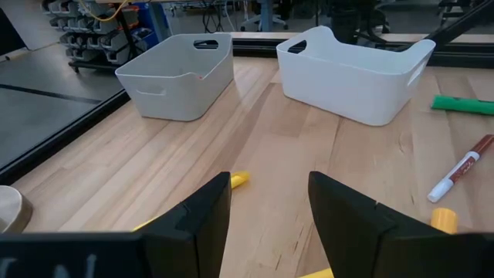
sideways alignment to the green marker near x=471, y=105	29 cm to the right
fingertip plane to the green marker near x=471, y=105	24 cm
